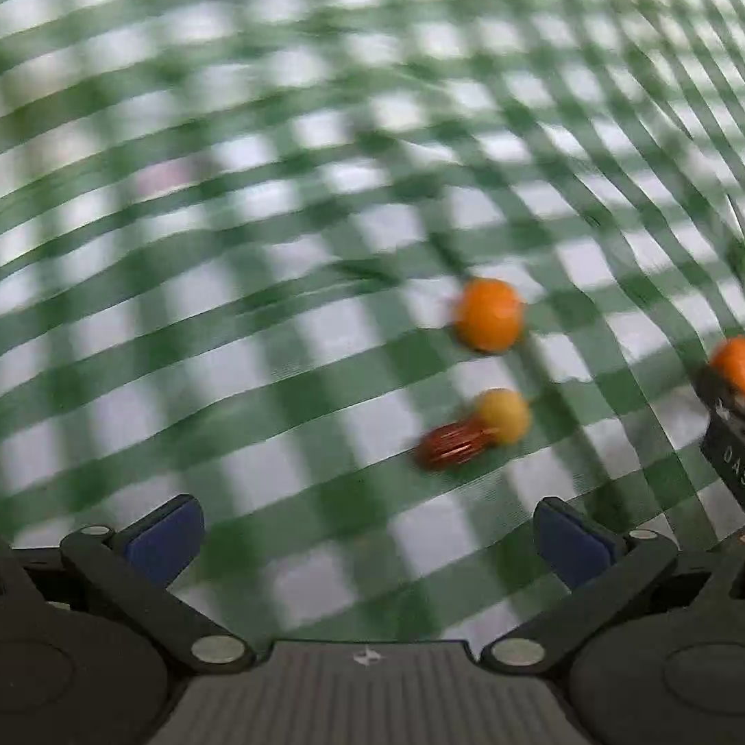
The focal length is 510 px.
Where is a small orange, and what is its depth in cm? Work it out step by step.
Location: (491, 308)
Edge pixels: (486, 352), (493, 279)
Apparent size = √((493 − 486)² + (352 − 279)²) = 73 px
True size ≈ 3.9 cm
Distance from the camera = focal length × true size ÷ apparent size = 510 × 3.9 ÷ 73 = 27.2 cm
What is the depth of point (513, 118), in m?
0.360
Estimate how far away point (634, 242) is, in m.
0.314
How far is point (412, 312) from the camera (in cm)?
27.6
